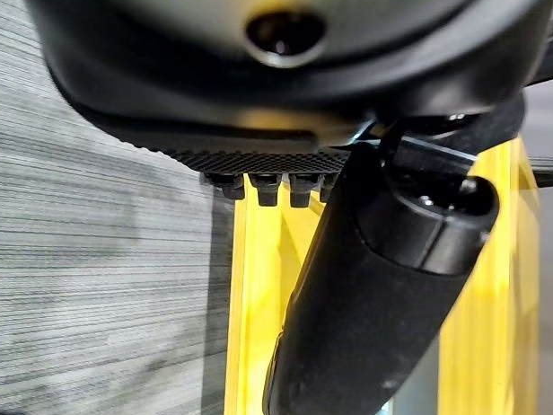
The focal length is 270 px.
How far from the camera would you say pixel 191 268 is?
26.72 inches

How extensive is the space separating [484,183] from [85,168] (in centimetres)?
63.8

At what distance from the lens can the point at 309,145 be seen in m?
0.07

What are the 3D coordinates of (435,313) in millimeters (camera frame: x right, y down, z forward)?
(48, 32, 78)

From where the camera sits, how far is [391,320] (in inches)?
3.23

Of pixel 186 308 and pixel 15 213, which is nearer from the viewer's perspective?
pixel 15 213

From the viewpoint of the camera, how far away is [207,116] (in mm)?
61

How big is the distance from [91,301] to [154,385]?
0.25 m

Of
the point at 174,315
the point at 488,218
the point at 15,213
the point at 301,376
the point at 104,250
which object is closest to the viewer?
the point at 488,218

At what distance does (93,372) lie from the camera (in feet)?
1.78

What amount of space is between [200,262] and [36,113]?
0.43m

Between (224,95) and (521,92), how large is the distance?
0.07m

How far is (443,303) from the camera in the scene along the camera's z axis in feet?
0.25

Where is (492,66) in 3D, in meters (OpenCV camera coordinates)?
(0.041, -0.027, 0.050)

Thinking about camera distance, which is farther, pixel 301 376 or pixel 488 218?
pixel 301 376

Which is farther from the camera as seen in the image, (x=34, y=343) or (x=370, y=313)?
(x=34, y=343)

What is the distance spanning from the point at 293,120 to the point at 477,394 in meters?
0.35

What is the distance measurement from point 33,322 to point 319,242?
2.046ft

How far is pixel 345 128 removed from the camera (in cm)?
6.4

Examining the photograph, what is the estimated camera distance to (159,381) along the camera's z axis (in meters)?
0.62

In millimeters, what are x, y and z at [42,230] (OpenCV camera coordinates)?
(-414, 41, 503)

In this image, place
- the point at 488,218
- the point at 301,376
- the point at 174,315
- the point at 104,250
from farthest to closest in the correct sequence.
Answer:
the point at 174,315 > the point at 104,250 > the point at 301,376 > the point at 488,218

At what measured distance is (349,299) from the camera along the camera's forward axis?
0.09 metres
